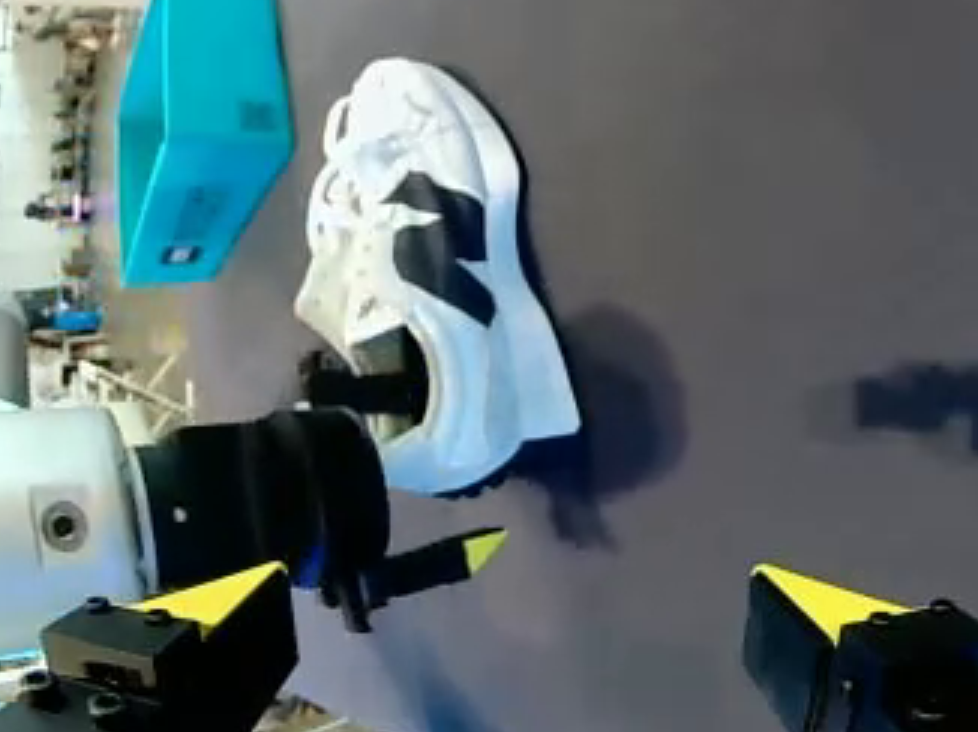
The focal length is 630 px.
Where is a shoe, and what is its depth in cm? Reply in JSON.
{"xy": [415, 271], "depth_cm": 32.7}
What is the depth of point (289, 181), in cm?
62.1
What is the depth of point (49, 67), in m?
4.93
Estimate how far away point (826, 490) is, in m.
0.26
